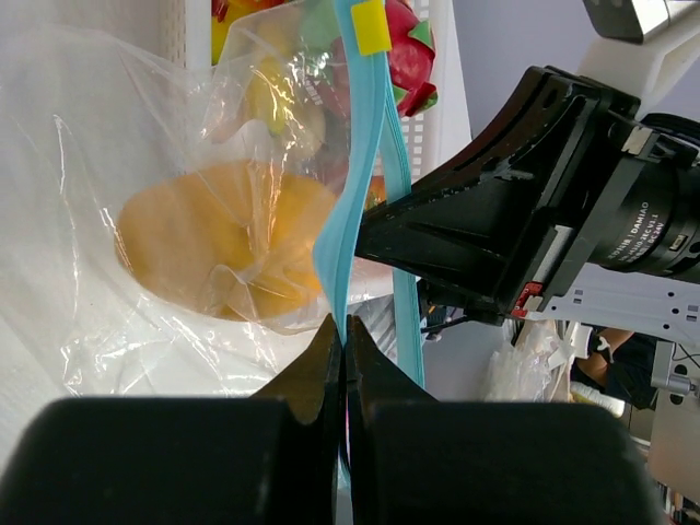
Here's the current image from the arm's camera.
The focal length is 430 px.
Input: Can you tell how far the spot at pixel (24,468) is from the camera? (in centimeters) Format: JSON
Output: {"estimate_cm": 3.0}
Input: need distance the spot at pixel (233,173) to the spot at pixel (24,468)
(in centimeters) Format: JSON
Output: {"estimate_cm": 26.9}
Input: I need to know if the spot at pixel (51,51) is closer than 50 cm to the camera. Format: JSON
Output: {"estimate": true}
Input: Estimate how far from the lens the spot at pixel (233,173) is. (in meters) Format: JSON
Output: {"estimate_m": 0.282}
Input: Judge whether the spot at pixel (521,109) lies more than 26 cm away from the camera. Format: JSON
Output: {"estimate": false}
